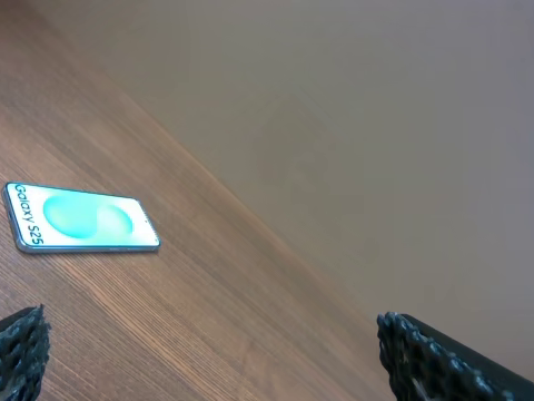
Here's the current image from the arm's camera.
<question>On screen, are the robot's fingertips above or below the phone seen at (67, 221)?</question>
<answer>Below.</answer>
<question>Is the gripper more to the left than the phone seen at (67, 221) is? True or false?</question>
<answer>False.</answer>
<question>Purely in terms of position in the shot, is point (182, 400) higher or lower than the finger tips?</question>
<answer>Lower.</answer>
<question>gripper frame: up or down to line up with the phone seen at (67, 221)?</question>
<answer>down</answer>
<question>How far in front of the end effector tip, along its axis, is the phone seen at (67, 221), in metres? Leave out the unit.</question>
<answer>0.204</answer>
